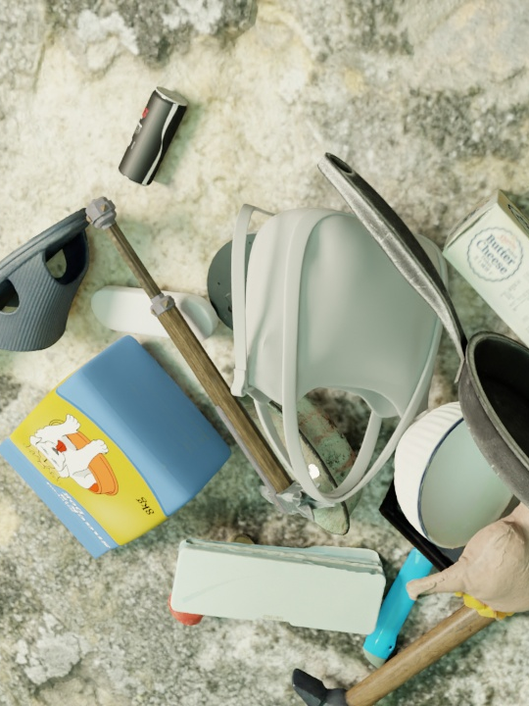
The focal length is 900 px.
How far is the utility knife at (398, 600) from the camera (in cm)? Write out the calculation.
Edge pixels: (423, 555), (370, 663)
Actual size parallel to the image plane: about 11.6 cm
Size in the image = sqrt((423 - 370)^2 + (663 - 555)^2) = 120 px
Distance from the camera = focal length * actual size / size in the image = 900 * 11.6 / 120 = 87.0 cm
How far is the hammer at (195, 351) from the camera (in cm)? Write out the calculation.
Edge pixels: (87, 206), (339, 534)
Actual size parallel to the image plane: about 35.7 cm
Size in the image = sqrt((339 - 87)^2 + (534 - 206)^2) = 414 px
Distance from the camera = focal length * actual size / size in the image = 900 * 35.7 / 414 = 77.6 cm
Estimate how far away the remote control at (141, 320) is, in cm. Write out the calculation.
Edge pixels: (91, 306), (218, 320)
Actual size parallel to the image plane: about 11.7 cm
Size in the image = sqrt((218 - 91)^2 + (320 - 306)^2) = 128 px
Distance from the camera = focal length * actual size / size in the image = 900 * 11.7 / 128 = 82.3 cm
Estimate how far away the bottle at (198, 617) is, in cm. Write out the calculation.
Edge pixels: (241, 532), (179, 622)
Actual size parallel to the image plane: about 11.0 cm
Size in the image = sqrt((241 - 179)^2 + (622 - 532)^2) = 109 px
Distance from the camera = focal length * actual size / size in the image = 900 * 11.0 / 109 = 90.8 cm
